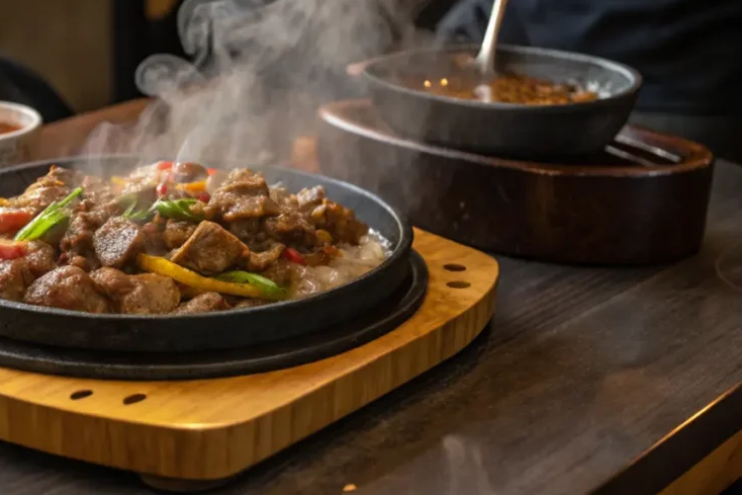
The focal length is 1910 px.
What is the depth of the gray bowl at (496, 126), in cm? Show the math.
Edges: (349, 70), (634, 105)
True size ≈ 18.1 cm
Size in pixels = √((634 − 349)² + (105 − 70)²) = 287 px
Depth = focal length × true size / size in pixels = 1910 × 18.1 / 287 = 120.5 cm
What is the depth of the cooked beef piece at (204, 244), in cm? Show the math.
Edges: (221, 225), (182, 266)
True size ≈ 3.1 cm
Size in pixels = √((221 − 182)² + (266 − 225)²) = 57 px
Depth = focal length × true size / size in pixels = 1910 × 3.1 / 57 = 103.9 cm
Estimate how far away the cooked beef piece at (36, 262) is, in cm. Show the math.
Edges: (32, 241), (32, 282)
True size ≈ 2.3 cm
Size in pixels = 282 − 241 = 41 px
Depth = focal length × true size / size in pixels = 1910 × 2.3 / 41 = 107.1 cm
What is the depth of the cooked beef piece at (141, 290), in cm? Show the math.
Edges: (92, 280), (180, 293)
True size ≈ 4.8 cm
Size in pixels = √((180 − 92)² + (293 − 280)²) = 89 px
Depth = focal length × true size / size in pixels = 1910 × 4.8 / 89 = 103.0 cm
